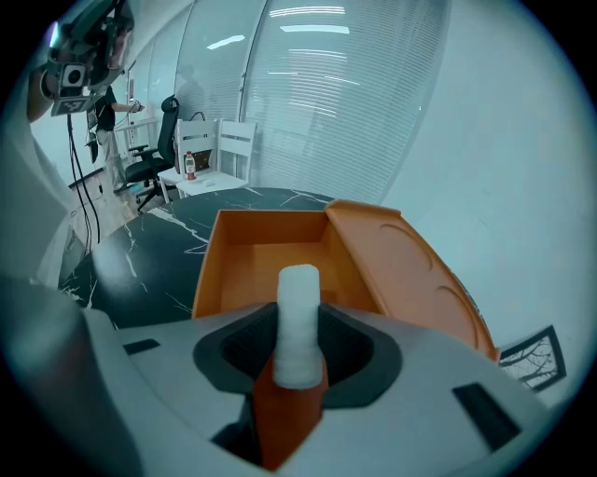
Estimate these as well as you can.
(1) Give me the depth of the small white roll located at <300, 293>.
Solution: 100 mm.
(2) How distant is the small white roll located at <300, 293> from the point at <222, 197>?
Solution: 253 mm.
(3) Could you estimate how far the point at <406, 133> is from the camera?
Solution: 529 mm.
(4) Verify: the point at <172, 192> has smaller depth from the camera than the point at <409, 170>.
Solution: No.
(5) How far does the point at <222, 197> lie from the point of view of this shot?
Solution: 257 mm.
